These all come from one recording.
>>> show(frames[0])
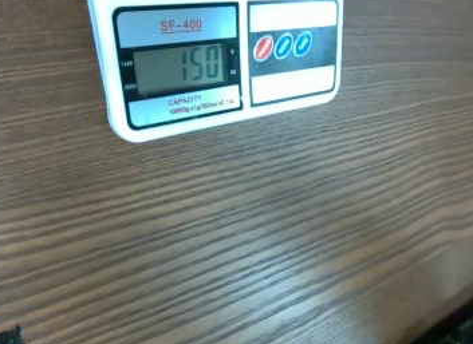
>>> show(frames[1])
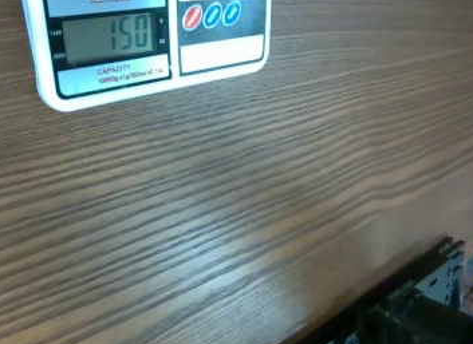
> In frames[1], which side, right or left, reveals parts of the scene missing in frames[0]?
right
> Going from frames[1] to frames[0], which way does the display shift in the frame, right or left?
right
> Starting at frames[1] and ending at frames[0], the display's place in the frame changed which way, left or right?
right
